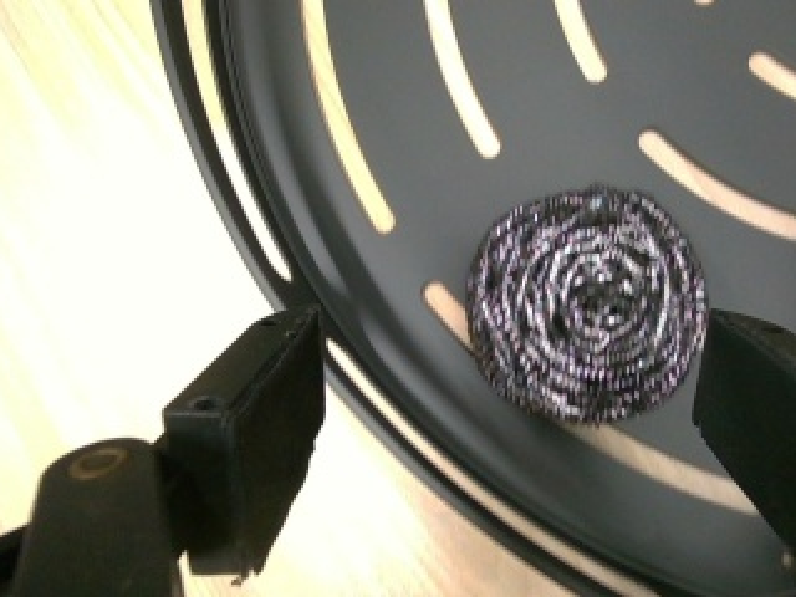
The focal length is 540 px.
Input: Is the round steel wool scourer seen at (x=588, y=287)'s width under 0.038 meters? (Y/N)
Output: N
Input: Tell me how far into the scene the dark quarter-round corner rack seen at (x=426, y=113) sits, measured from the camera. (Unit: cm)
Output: 17.2 centimeters from the camera.
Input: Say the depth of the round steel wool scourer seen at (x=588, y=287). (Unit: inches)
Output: Depth: 4.9 inches.
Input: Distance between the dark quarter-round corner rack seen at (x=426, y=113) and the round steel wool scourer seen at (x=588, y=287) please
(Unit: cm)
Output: I get 8.4 centimeters.
